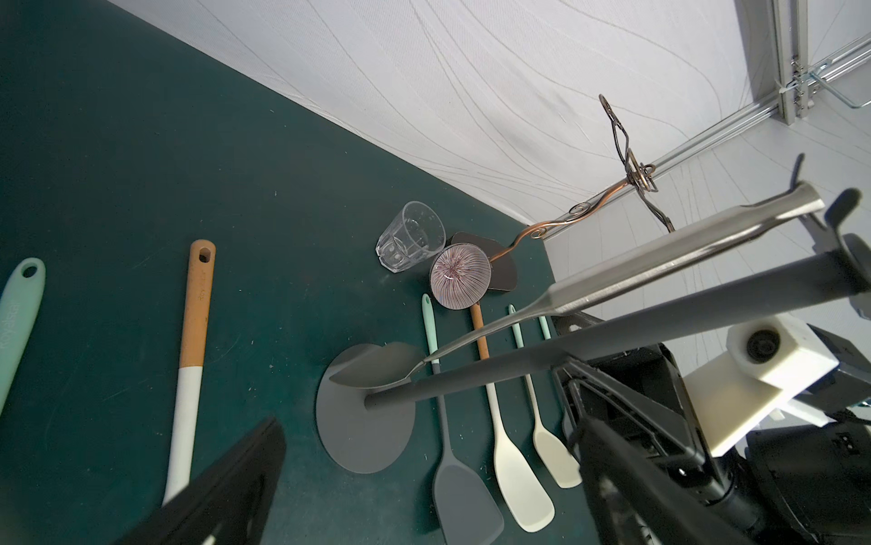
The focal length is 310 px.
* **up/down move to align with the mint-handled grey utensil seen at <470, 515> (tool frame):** 366 mm down
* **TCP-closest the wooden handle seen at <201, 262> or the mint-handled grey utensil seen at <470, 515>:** The wooden handle
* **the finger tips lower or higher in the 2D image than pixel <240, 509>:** Higher
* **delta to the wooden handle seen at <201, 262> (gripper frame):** 237 mm left, then 54 mm down, then 219 mm forward
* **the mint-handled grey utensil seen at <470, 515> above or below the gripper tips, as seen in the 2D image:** Below
